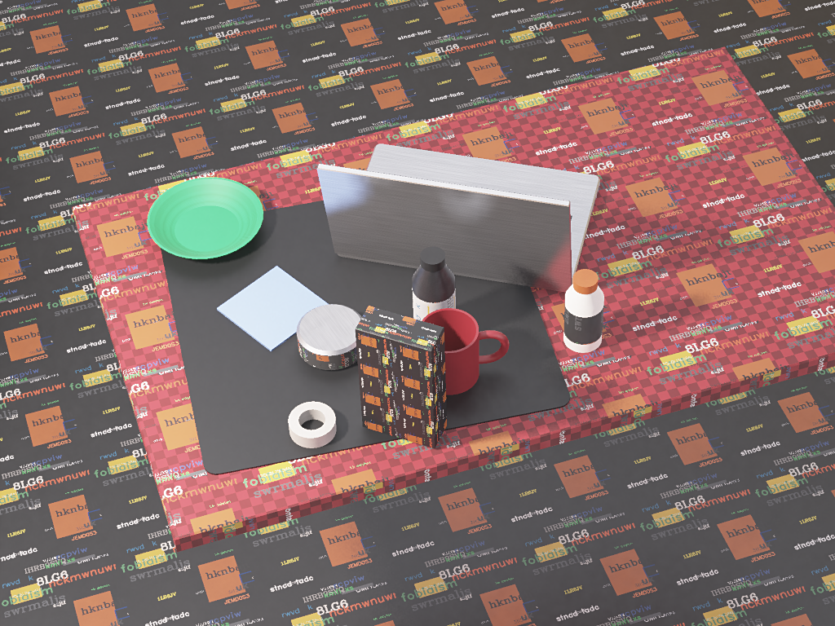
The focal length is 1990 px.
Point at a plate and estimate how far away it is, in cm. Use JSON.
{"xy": [205, 218], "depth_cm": 261.8}
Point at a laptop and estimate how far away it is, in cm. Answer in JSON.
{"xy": [461, 214], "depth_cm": 241.3}
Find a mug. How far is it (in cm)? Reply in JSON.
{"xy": [464, 347], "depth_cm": 235.4}
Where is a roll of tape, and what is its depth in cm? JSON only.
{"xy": [314, 435], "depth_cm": 234.4}
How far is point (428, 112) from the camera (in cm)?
384.9
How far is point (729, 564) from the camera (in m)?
3.12
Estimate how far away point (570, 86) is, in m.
2.78
